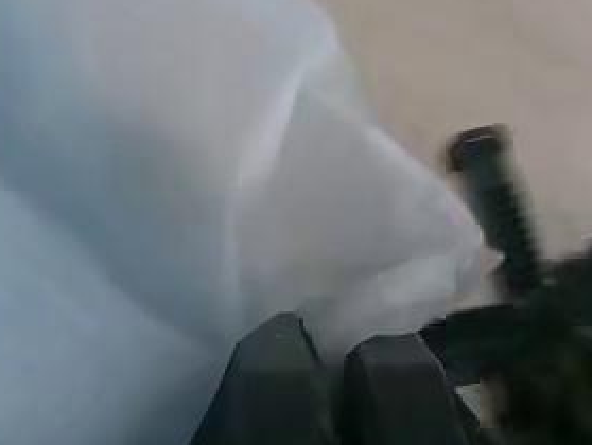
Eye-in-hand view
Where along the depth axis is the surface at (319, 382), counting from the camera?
Its depth is about 7 centimeters.

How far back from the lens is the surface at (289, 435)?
Estimated at 7 centimeters.

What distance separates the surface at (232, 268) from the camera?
The surface at (232, 268) sits about 10 centimeters away.

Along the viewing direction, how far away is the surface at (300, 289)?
10 centimeters.

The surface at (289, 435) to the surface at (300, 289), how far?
The distance is about 3 centimeters.

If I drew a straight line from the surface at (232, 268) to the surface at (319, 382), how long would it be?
About 3 centimeters, straight-line.

